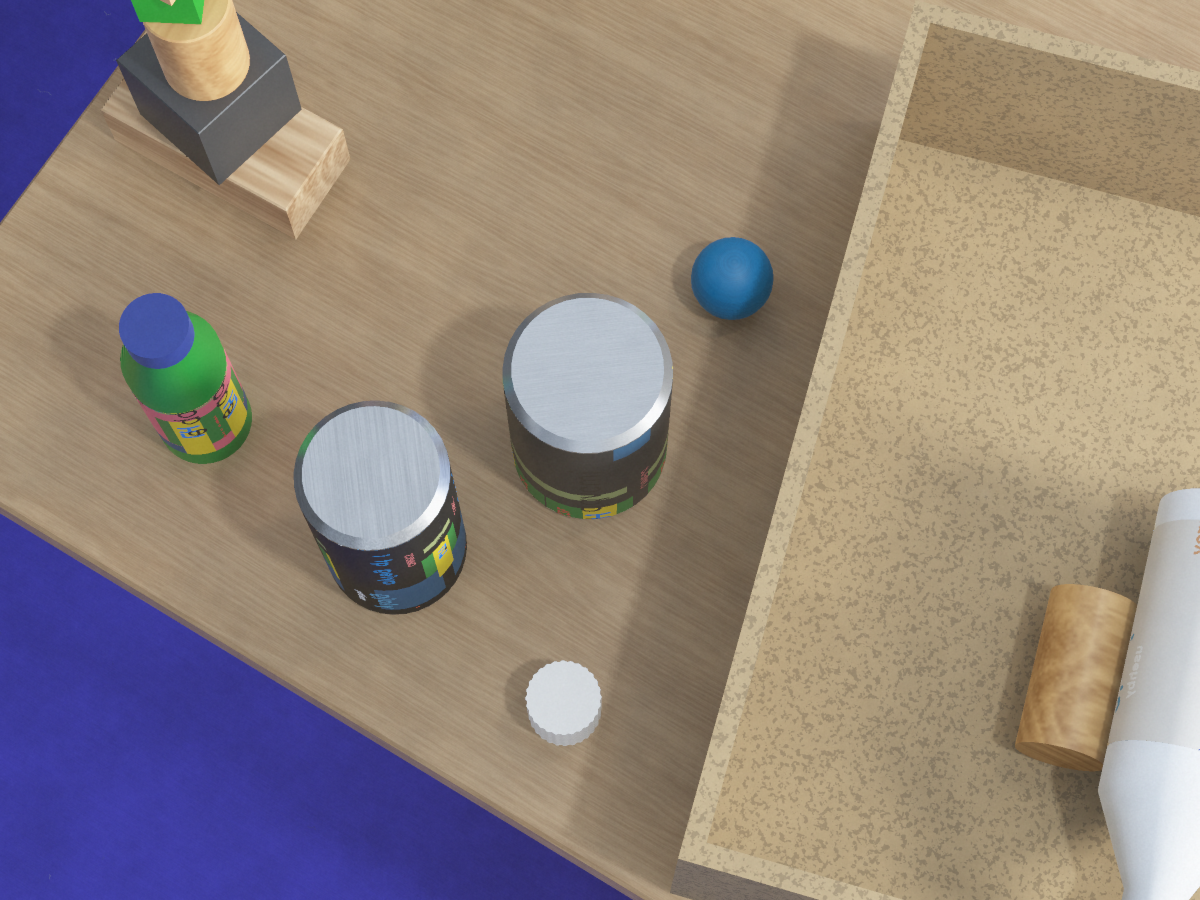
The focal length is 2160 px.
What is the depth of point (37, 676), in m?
1.788
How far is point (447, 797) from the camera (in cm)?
175.6
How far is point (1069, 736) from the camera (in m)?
0.947
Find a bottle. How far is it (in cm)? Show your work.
Pixel: (183, 379)
Edge pixels: (138, 401), (225, 353)
Size in pixels = sqrt((225 - 138)^2 + (401 - 353)^2) = 99 px
Real size: about 4.4 cm
Distance from the camera = focal length * real size / size in pixels = 2160 * 4.4 / 99 = 96.0 cm
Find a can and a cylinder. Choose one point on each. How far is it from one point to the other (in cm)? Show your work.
Can: pixel (588, 404), depth: about 92.5 cm
Cylinder: pixel (202, 52), depth: about 94.9 cm
Offset across the image: about 23.1 cm
Depth offset = 94.9 - 92.5 = 2.4 cm
Straight-line distance = sqrt(offset across the image^2 + depth offset^2) = sqrt(23.1^2 + 2.4^2) = 23.2 cm
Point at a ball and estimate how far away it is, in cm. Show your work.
Pixel: (732, 278)
Edge pixels: (703, 307), (761, 249)
Size in pixels = sqrt((761 - 703)^2 + (307 - 249)^2) = 82 px
Real size: about 3.9 cm
Distance from the camera = focal length * real size / size in pixels = 2160 * 3.9 / 82 = 102.7 cm
